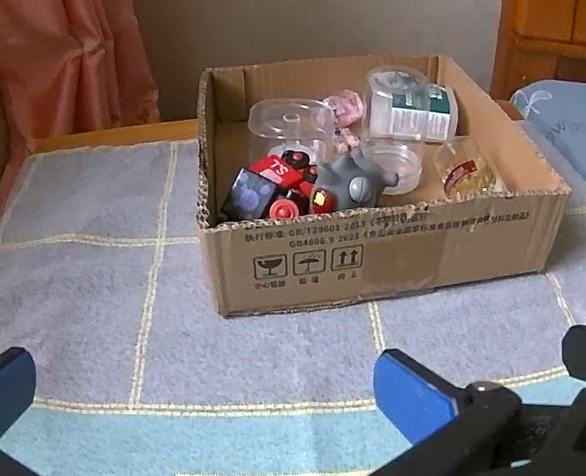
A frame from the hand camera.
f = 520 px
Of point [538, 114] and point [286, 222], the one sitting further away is point [538, 114].
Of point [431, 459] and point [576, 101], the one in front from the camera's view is point [431, 459].
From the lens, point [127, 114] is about 84 cm away.
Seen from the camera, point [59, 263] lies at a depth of 37 cm.
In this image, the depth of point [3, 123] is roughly 75 cm.
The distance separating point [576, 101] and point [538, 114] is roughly 9 cm.
